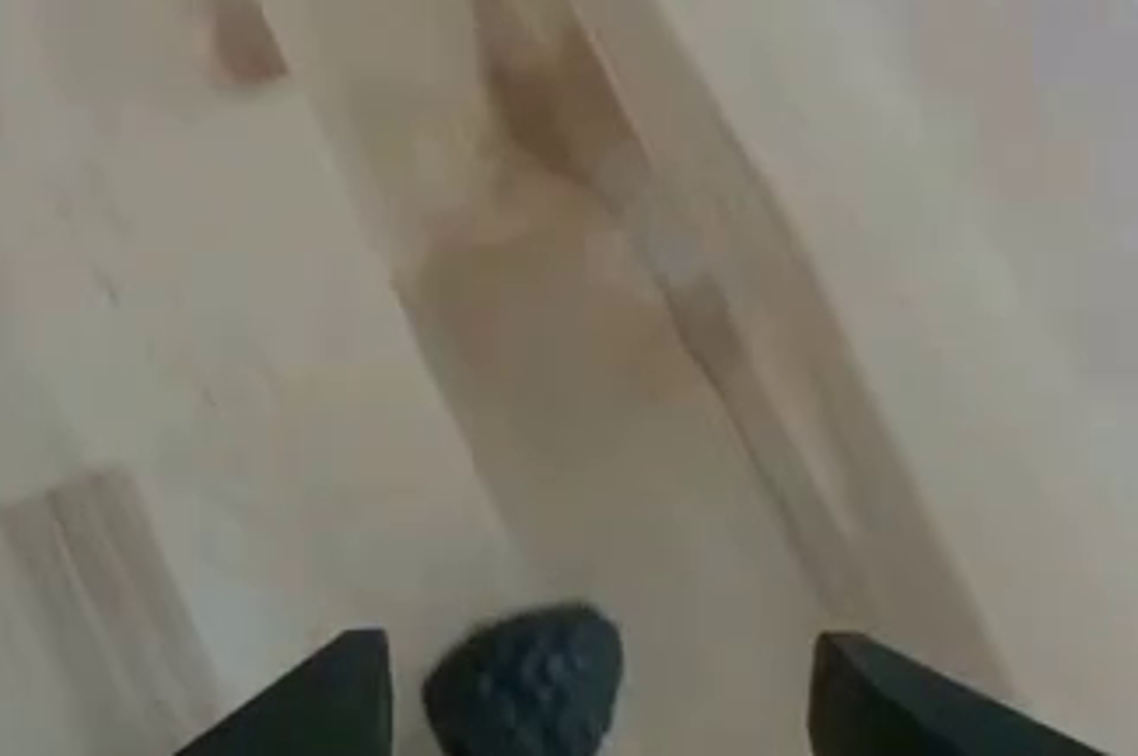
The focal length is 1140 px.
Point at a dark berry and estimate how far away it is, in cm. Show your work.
Pixel: (526, 701)
Edges: (437, 738), (620, 677)
Apparent size = √((620 - 437)² + (738 - 677)²) = 193 px
Actual size ≈ 2.5 cm
Distance = focal length × actual size / apparent size = 1140 × 2.5 / 193 = 14.8 cm
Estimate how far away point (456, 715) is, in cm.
14.6
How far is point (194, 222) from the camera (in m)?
0.166
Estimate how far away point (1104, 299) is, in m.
0.176
